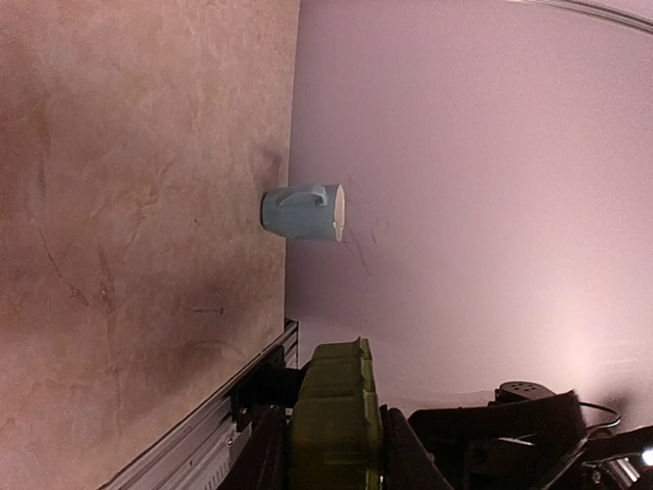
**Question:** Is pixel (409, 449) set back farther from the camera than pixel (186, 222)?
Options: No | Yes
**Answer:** No

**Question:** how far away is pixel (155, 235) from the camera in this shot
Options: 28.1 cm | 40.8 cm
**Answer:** 28.1 cm

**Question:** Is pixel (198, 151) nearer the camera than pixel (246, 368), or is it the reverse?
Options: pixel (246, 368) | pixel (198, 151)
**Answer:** pixel (198, 151)

